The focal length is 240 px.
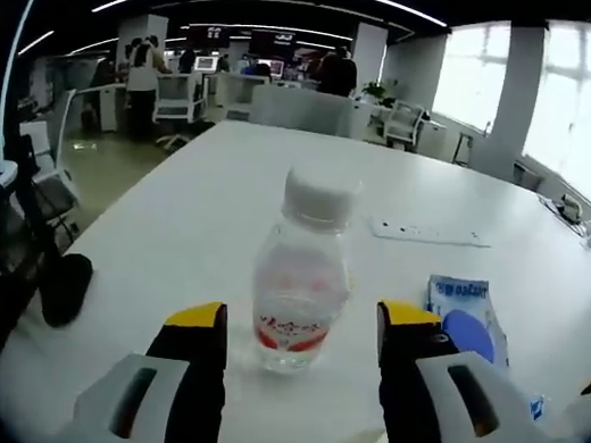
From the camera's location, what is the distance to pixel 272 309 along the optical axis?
0.116 m

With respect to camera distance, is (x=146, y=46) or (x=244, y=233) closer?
(x=244, y=233)

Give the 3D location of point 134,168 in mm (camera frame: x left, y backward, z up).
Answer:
(1637, -1996, 493)

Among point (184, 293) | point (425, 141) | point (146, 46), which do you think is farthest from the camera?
point (425, 141)

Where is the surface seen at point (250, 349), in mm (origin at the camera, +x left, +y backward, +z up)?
(42, -198, -119)

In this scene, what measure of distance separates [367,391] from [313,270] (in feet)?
0.516

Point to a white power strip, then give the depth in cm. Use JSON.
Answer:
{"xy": [430, 233], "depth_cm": 39.8}

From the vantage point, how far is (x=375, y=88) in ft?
9.622

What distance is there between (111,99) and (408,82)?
5.653 m

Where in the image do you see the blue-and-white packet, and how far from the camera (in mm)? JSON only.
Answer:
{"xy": [463, 322], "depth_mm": 222}

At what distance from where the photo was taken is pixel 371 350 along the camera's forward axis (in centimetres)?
20.8

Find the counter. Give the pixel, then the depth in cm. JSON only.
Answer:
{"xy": [205, 214], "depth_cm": 35.4}

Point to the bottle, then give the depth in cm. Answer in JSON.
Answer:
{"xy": [300, 276], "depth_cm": 10.8}

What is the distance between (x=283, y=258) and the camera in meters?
0.108

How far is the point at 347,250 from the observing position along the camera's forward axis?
0.335m

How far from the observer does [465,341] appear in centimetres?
19.8

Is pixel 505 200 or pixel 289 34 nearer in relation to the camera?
pixel 505 200

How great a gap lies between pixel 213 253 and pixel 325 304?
0.212m

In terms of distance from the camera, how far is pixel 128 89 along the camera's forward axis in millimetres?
2037

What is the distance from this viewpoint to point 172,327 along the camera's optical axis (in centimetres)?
8.3

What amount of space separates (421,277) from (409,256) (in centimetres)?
4.7
